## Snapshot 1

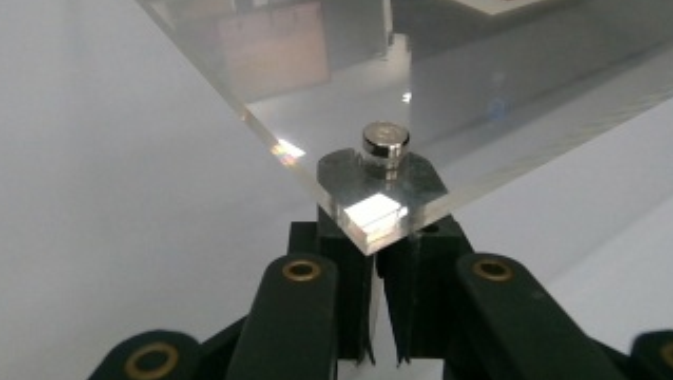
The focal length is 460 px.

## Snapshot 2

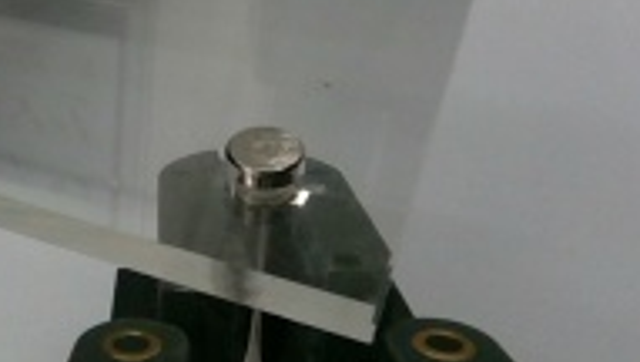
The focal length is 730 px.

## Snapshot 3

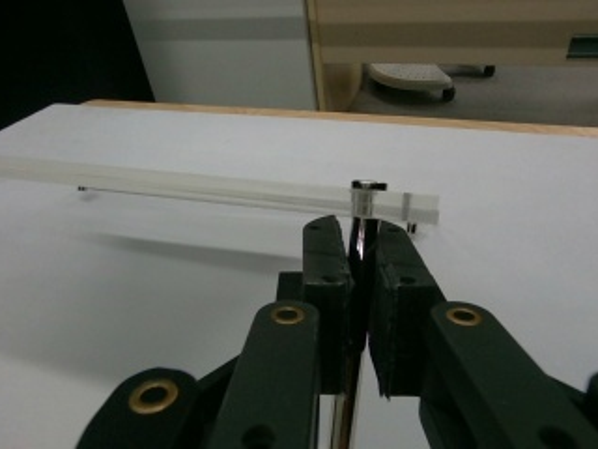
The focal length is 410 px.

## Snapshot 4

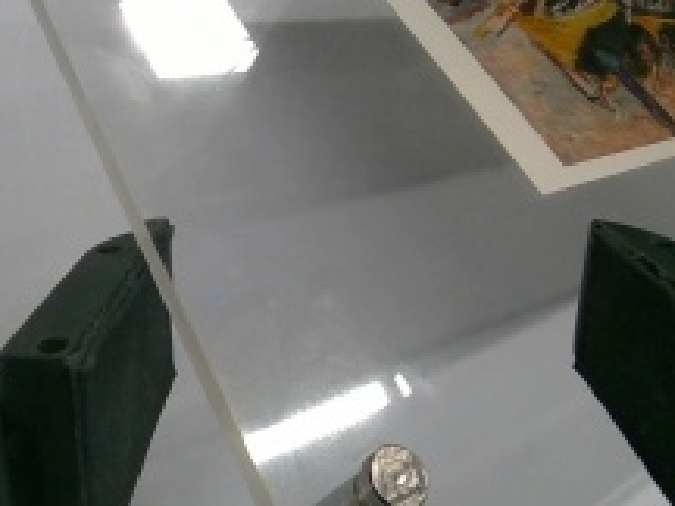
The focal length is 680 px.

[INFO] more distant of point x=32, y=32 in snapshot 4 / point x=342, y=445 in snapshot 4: point x=32, y=32 in snapshot 4
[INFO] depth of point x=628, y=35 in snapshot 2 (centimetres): 18
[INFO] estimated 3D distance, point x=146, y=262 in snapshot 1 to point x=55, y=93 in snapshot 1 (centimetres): 8
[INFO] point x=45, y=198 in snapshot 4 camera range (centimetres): 16
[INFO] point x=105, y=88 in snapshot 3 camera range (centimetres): 133
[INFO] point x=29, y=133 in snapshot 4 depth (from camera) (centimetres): 17
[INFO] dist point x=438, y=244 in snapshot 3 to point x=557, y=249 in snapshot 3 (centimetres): 8
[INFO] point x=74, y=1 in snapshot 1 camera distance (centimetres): 18
